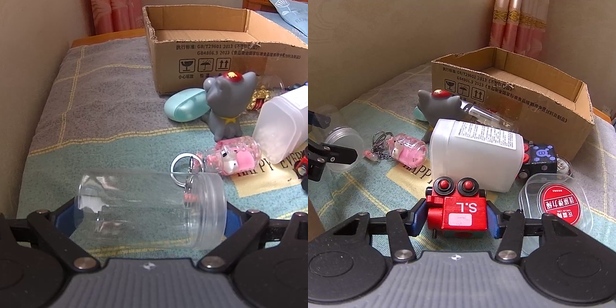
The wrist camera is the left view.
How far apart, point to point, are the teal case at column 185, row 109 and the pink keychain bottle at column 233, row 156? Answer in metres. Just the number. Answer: 0.078
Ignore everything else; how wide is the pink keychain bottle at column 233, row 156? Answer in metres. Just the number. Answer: 0.033
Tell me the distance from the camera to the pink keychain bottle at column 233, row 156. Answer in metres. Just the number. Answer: 0.184
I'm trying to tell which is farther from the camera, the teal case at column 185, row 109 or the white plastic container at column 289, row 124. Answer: teal case
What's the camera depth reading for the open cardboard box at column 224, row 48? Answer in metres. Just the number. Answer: 0.233
